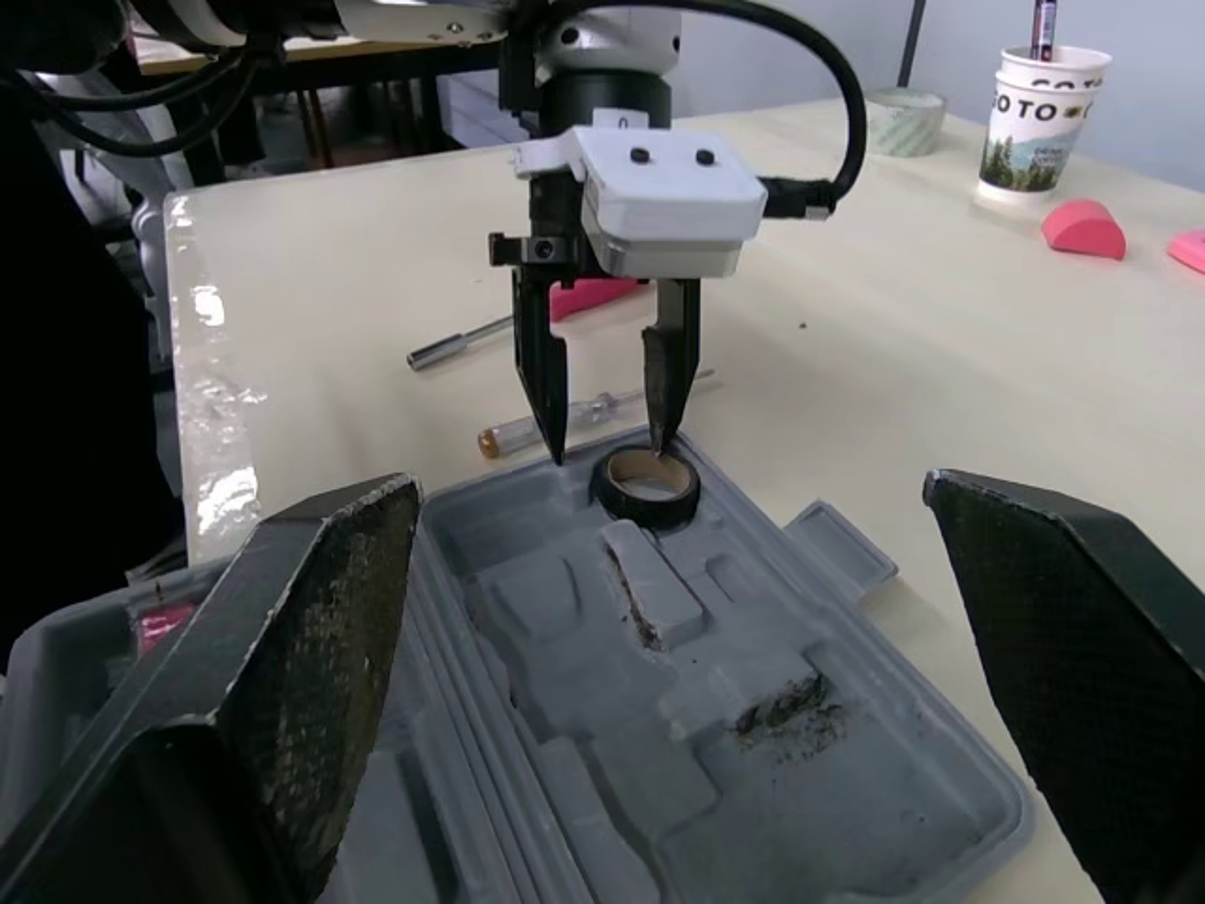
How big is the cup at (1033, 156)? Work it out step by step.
Physical span ~ 8.4 cm
Endpoints: (1025, 204), (1046, 87)
Span in pixels = sqrt((1046 - 1025)**2 + (204 - 87)**2) = 119 px
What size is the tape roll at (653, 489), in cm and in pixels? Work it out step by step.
Physical span ~ 4.0 cm
Endpoints: (593, 474), (697, 500)
Span in pixels = sqrt((697 - 593)**2 + (500 - 474)**2) = 107 px
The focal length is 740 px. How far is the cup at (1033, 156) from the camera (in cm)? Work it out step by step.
Distance from the camera = focal length * physical span / span in pixels = 740 * 8.4 / 119 = 52.2 cm
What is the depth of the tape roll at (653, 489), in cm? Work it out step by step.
Distance from the camera = focal length * physical span / span in pixels = 740 * 4.0 / 107 = 27.7 cm
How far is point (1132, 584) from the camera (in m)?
0.07
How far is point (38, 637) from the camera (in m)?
0.23
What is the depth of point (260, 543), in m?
0.07
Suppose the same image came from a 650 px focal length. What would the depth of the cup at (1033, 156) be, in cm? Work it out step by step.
Distance from the camera = focal length * physical span / span in pixels = 650 * 8.4 / 119 = 45.9 cm
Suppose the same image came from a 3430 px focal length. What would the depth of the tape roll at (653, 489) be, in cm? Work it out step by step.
Distance from the camera = focal length * physical span / span in pixels = 3430 * 4.0 / 107 = 128.2 cm
